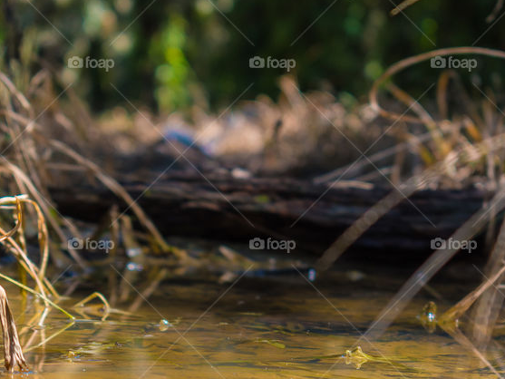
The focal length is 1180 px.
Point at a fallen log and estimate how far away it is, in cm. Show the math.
Location: (270, 208)
Endpoints: (49, 187), (466, 219)
Size in pixels = sqrt((466 - 49)^2 + (219 - 187)^2) = 418 px
Physical size: about 85.0 cm
Depth = focal length * physical size / size in pixels = 1180 * 85.0 / 418 = 240.0 cm
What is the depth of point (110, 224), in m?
2.36
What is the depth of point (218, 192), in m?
2.41
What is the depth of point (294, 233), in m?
2.40
